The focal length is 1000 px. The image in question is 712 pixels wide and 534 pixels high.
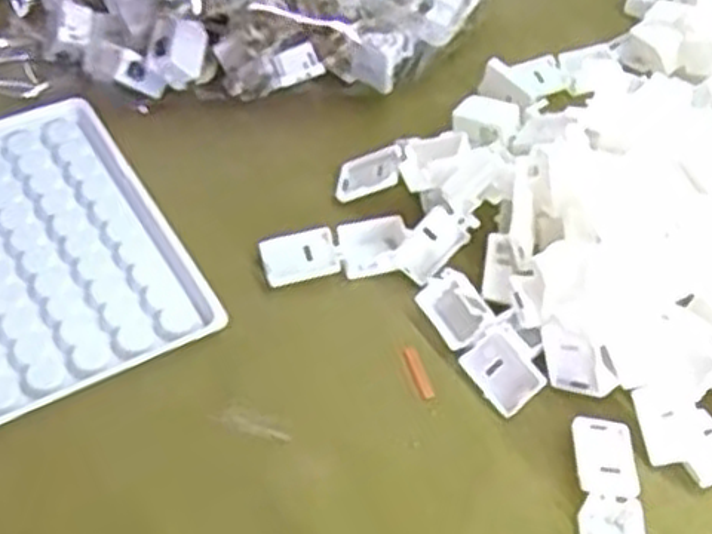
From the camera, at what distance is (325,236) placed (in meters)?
0.38

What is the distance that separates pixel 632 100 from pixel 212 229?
176 mm

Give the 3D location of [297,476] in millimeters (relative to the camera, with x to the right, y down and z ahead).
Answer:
(-19, 68, 324)

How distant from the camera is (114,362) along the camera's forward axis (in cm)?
34.0

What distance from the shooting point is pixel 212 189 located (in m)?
0.40

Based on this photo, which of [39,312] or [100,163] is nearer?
[39,312]

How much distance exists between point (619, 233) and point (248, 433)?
0.483ft

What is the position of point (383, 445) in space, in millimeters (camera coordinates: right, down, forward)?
(9, 60, 333)

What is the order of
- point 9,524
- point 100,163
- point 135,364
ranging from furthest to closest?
point 100,163, point 135,364, point 9,524

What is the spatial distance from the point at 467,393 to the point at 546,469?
38 mm

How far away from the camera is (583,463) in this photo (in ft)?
1.08

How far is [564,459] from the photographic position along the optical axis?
0.33 m

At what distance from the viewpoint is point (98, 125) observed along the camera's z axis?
410mm

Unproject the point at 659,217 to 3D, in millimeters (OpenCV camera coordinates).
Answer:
(112, -18, 366)

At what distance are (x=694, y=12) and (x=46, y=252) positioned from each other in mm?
304

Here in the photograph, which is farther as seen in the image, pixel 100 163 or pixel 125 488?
pixel 100 163

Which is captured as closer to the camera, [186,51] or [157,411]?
[157,411]

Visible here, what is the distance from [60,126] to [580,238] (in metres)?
0.21

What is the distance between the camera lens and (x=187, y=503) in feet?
1.03

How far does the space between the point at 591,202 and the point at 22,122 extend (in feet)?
0.73

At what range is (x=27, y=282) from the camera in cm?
35.7

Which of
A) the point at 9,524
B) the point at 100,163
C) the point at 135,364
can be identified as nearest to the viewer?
the point at 9,524

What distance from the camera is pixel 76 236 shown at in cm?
37.1
